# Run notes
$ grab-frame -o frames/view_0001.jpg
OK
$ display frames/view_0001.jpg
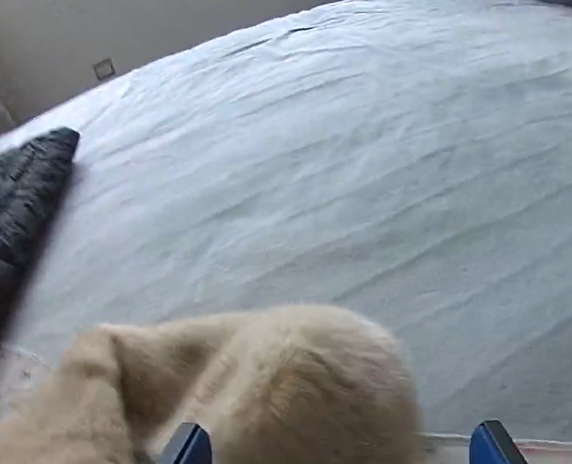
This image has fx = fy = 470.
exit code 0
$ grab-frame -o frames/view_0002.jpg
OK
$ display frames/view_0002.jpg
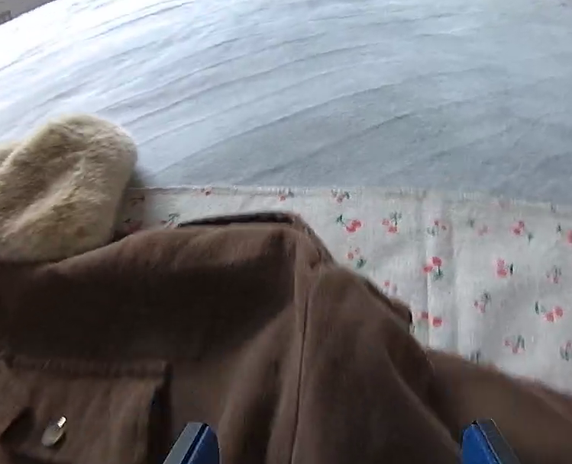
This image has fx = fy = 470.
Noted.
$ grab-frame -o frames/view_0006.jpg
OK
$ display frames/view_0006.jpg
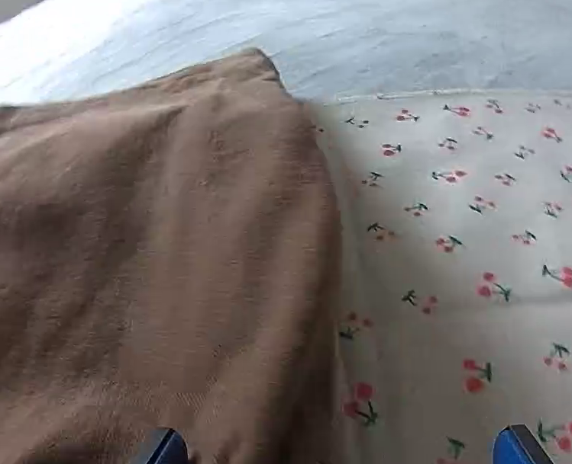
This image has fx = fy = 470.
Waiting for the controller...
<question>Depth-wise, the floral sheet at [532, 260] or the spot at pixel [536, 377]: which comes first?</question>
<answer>the spot at pixel [536, 377]</answer>
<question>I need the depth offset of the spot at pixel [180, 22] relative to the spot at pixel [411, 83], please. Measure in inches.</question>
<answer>approx. 8.0 inches</answer>
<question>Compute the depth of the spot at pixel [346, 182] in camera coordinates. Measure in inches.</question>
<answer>approx. 9.0 inches</answer>
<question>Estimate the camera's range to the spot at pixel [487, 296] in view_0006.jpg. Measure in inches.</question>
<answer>approx. 6.6 inches</answer>
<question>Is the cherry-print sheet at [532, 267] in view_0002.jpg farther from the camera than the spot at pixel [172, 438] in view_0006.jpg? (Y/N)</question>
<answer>Y</answer>
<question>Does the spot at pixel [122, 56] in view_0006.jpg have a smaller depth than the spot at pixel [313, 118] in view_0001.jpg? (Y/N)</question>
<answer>Y</answer>
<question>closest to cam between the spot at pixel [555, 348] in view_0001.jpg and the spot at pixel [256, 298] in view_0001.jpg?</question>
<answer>the spot at pixel [555, 348] in view_0001.jpg</answer>
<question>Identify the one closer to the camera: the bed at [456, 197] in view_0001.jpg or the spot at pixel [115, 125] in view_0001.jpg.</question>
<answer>the bed at [456, 197] in view_0001.jpg</answer>
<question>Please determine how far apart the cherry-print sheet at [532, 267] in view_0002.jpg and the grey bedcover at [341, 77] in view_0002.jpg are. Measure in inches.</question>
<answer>approx. 12.9 inches</answer>
